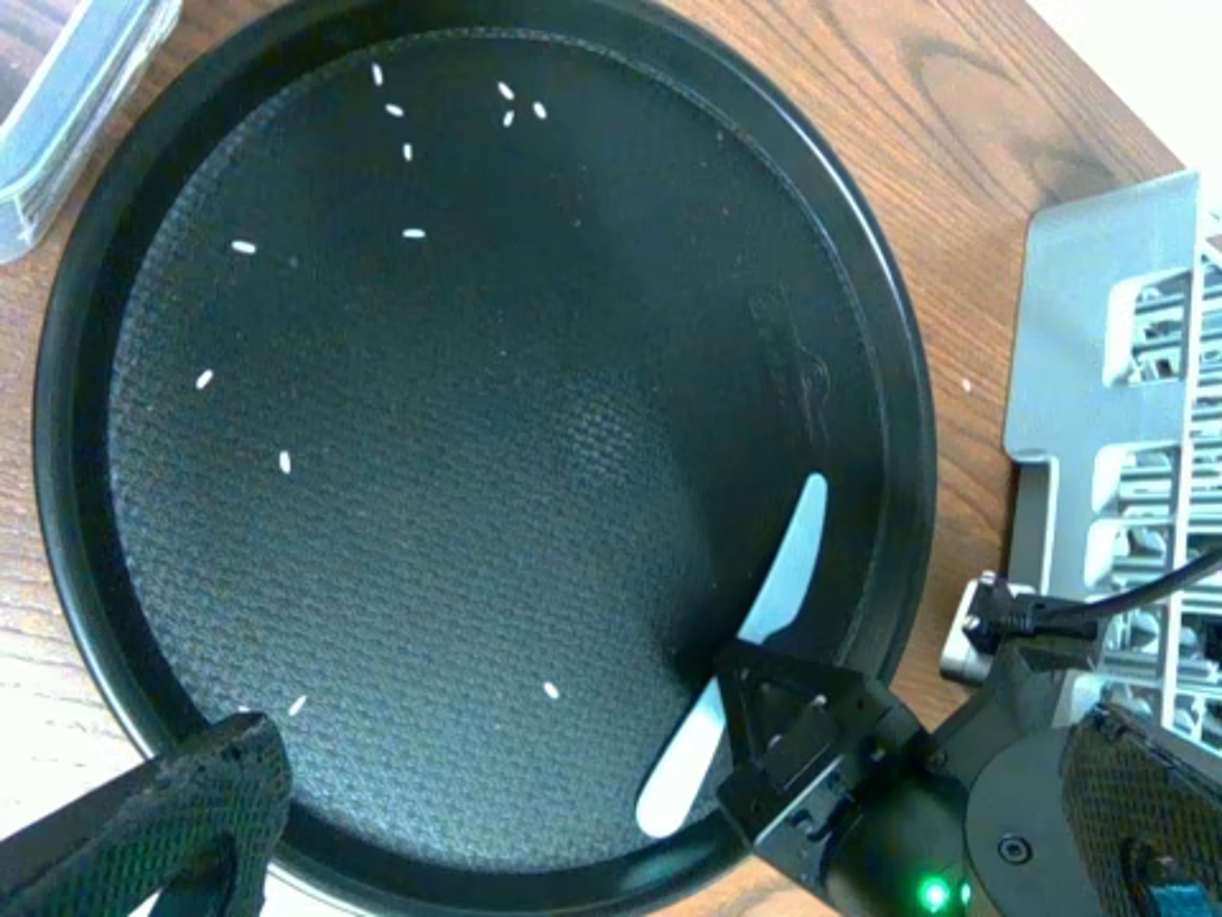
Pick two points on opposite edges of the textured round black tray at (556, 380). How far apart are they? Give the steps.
Real size ≈ 36.1 cm
Edge pixels: (36, 455), (933, 455)
Size in pixels = 933 − 36 = 897 px
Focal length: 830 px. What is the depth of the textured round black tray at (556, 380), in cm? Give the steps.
Distance = focal length × real size / size in pixels = 830 × 36.1 / 897 = 33.4 cm
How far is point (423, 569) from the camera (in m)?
0.289
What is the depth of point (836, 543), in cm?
39.9
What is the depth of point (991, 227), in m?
0.492
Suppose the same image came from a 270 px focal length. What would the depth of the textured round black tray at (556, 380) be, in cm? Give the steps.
Distance = focal length × real size / size in pixels = 270 × 36.1 / 897 = 10.9 cm
